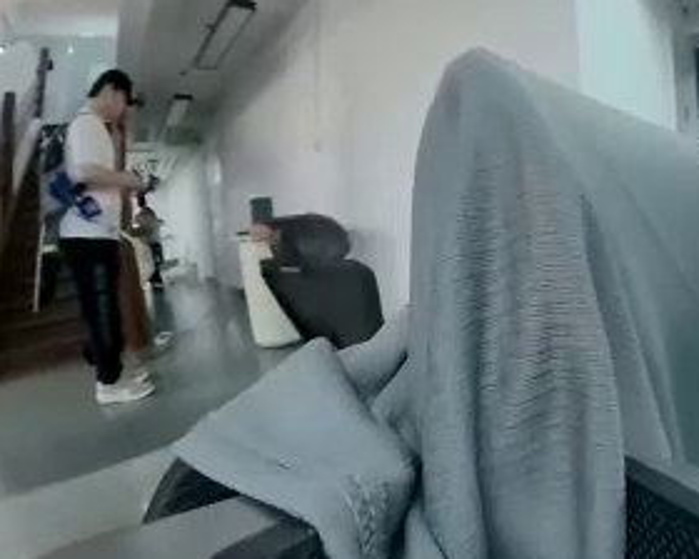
depth reading for point (193, 36) = 3.4 m
point (253, 365) z-depth = 2.4 m
camera-to-point (530, 56) distance = 1.2 m
